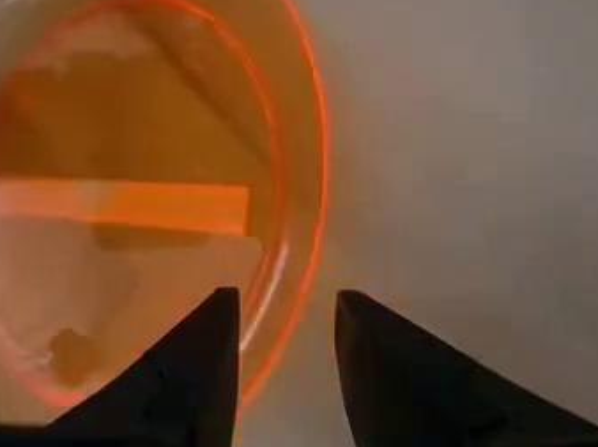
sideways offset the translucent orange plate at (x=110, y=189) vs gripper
4.9 cm to the left
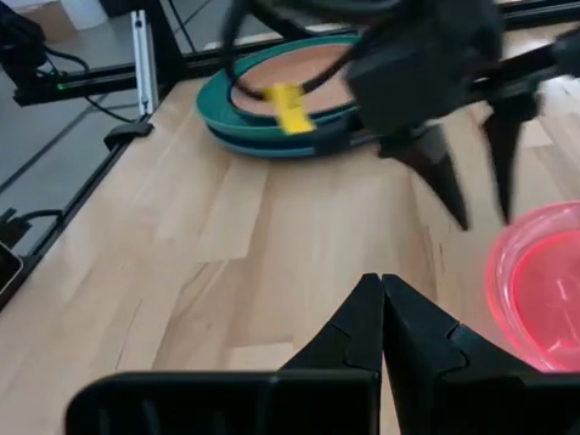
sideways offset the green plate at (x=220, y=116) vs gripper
14.8 cm to the left
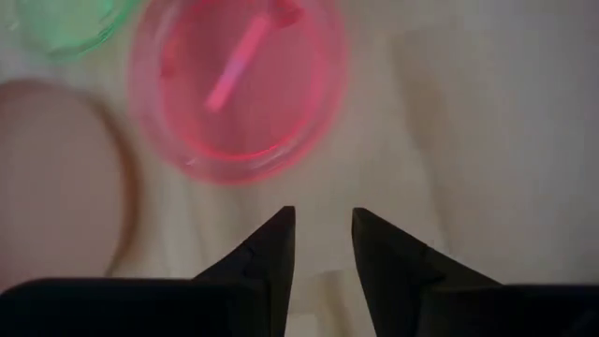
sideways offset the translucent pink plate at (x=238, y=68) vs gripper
5.6 cm to the left
